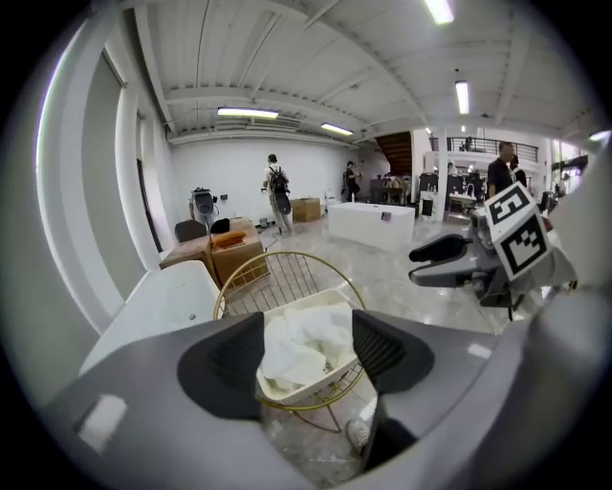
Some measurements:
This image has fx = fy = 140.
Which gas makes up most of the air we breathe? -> Nitrogen
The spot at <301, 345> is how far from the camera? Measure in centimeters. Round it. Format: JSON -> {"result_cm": 32}
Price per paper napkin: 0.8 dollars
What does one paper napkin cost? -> 0.8 dollars
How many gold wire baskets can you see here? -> There is one gold wire basket.
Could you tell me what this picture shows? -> It shows a wide-angle view from a gripper over a white tub of crumpled white material in a gold wire frame, inside a bright room with people in the background.
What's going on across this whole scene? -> A gripper with dark fingers is positioned over a white container holding crumpled white material, and another gripper with black and white markers is off to the right. Behind them is a large white room with cardboard boxes, a white counter and a few people standing around. Bright strip lights hang from the ceiling.
